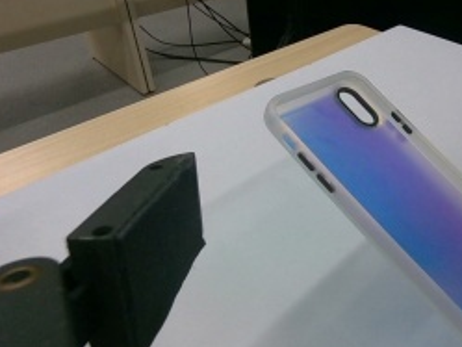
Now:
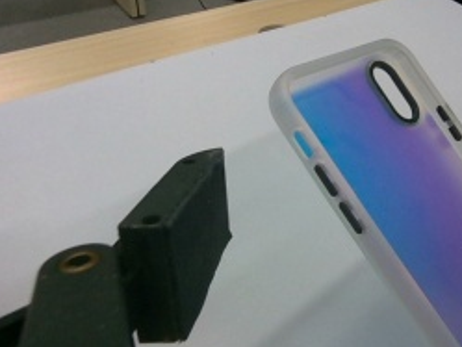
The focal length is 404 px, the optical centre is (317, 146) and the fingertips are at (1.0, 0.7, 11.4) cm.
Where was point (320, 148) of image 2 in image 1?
[299, 141]
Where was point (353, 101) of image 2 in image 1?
[326, 115]
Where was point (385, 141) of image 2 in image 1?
[353, 139]
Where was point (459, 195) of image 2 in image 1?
[423, 176]
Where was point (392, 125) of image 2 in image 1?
[358, 128]
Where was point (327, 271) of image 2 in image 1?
[330, 261]
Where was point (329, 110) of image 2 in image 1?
[308, 121]
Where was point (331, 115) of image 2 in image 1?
[309, 125]
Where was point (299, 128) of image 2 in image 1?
[285, 132]
